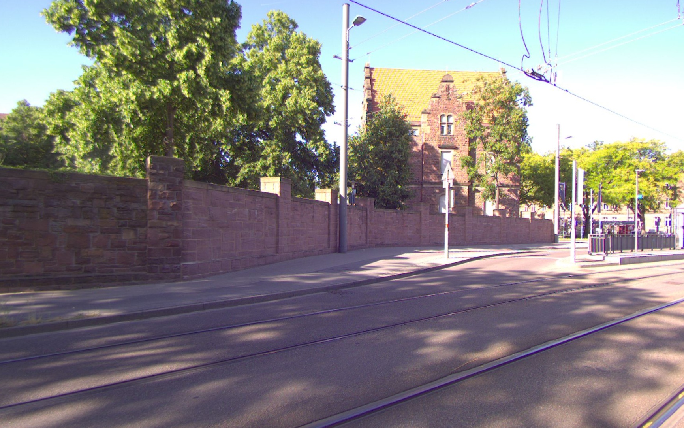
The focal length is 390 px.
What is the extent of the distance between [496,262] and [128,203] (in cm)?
1285

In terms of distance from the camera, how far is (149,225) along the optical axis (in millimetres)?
8800

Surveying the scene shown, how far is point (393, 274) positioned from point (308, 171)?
28.7 meters

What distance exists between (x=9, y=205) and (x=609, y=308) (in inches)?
451

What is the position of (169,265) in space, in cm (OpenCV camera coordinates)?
(-400, 115, 903)

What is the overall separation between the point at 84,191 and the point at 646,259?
21765mm

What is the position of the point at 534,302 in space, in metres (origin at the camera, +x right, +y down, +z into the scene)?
(3.87, 1.70, 7.72)

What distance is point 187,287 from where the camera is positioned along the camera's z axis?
7984 mm

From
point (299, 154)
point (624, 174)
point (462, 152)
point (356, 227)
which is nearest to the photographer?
point (356, 227)

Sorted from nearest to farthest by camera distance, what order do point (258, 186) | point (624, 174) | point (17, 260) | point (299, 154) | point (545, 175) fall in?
1. point (17, 260)
2. point (258, 186)
3. point (299, 154)
4. point (624, 174)
5. point (545, 175)

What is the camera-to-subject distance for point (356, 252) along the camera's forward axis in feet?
53.3

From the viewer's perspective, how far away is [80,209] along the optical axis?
8.14 metres

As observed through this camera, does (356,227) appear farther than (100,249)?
Yes

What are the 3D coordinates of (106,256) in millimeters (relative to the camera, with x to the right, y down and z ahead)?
(-5066, 880, 8417)

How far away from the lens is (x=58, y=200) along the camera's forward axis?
26.2 feet

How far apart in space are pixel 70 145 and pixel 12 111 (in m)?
61.4

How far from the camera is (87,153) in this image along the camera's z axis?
14.9 metres

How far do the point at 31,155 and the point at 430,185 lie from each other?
60.1m

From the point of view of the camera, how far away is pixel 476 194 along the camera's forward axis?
4417cm

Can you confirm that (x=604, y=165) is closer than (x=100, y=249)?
No

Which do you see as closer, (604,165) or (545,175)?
(604,165)

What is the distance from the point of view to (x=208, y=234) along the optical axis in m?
10.0

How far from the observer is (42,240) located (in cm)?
785
